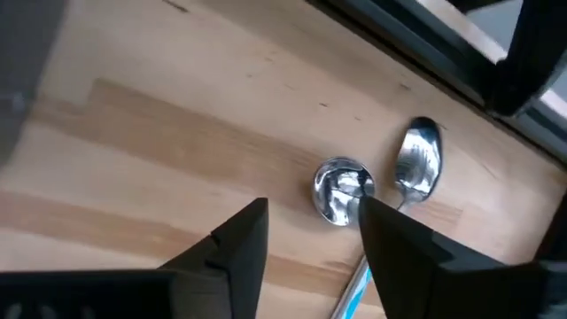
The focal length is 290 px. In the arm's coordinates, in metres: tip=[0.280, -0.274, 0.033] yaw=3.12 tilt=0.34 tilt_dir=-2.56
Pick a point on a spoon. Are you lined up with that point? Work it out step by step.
Spoon: at (343, 182)
Going straight down, the gripper lands at: (283, 179)
Error right in the picture ~ 0.029 m
Error up in the picture ~ -0.001 m
Picture right, in the arm's axes = (cos(yaw), sin(yaw)) = (cos(3.12), sin(3.12)) = (-1.000, 0.022)
Picture up, in the arm's axes = (-sin(yaw), cos(yaw)) = (-0.022, -1.000)
Move = error right * picture right + error up * picture up = 0.029 * (-1.000, 0.022) + (-0.001) * (-0.022, -1.000) = (-0.029, 0.002) m
Target = tip + move = (0.280, -0.274) + (-0.029, 0.002) = (0.251, -0.272) m
Length of the move = sqrt((-0.029)**2 + 0.002**2) = 0.029 m
Lined up (within 0.02 m)? 0.029 >= 0.02, so no
